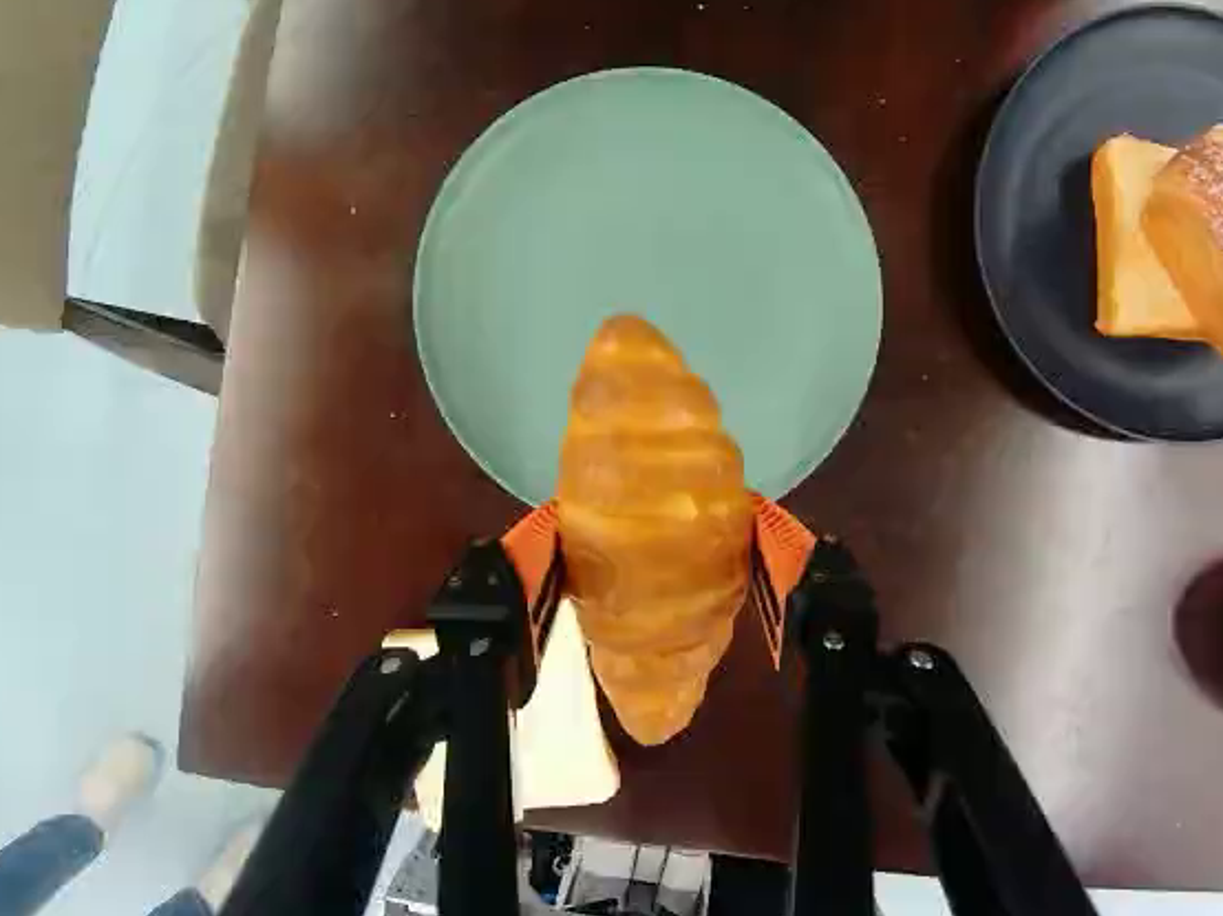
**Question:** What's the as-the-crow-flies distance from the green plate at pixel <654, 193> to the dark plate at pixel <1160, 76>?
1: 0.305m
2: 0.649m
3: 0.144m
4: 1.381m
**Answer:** 1

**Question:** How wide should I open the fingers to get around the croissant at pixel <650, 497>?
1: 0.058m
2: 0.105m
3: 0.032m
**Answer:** 1

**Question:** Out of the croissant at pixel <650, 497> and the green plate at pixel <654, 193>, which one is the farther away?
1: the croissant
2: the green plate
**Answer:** 2

